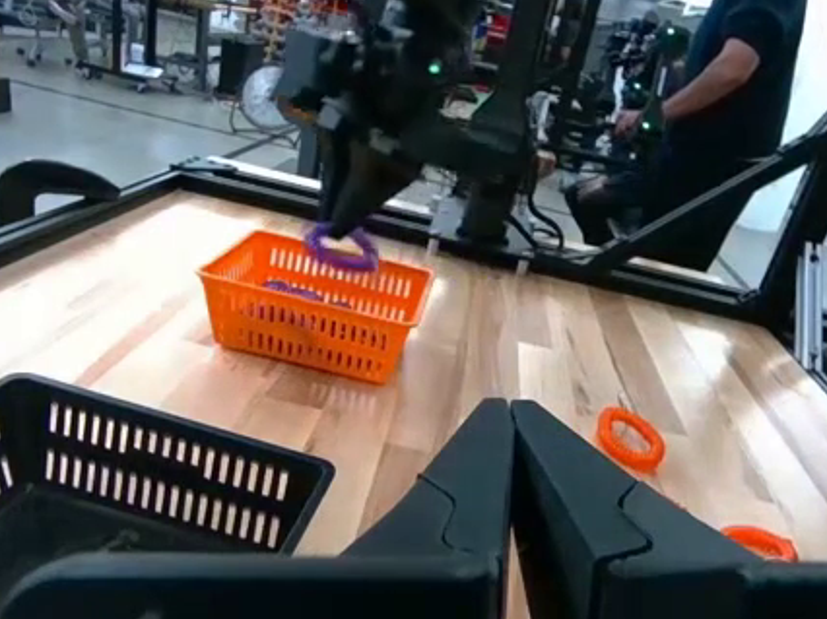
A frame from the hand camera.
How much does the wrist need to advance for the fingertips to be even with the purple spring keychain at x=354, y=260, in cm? 38.7 centimetres.
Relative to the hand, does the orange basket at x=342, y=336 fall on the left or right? Left.
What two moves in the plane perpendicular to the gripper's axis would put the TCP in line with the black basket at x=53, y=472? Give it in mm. Left: 202 millimetres / down: 110 millimetres.
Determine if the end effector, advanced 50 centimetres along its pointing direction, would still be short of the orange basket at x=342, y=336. No.
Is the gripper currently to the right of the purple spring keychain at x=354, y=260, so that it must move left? Yes.
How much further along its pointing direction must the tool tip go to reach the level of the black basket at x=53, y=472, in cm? 15.4 centimetres.
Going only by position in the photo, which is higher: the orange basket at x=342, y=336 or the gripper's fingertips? The orange basket at x=342, y=336.
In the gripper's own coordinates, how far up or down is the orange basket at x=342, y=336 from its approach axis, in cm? Down: 9.9 centimetres.
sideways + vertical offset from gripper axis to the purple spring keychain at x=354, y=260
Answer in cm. Left: 9.6 centimetres / down: 6.7 centimetres.
